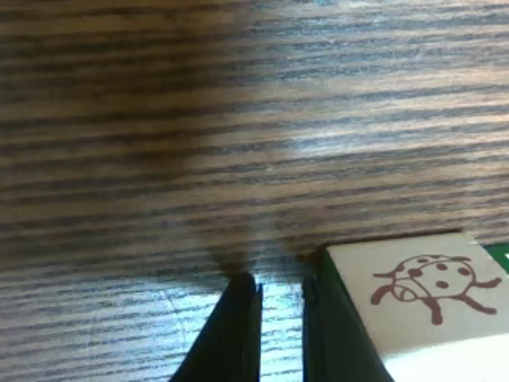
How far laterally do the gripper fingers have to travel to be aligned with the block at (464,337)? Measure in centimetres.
right by 3
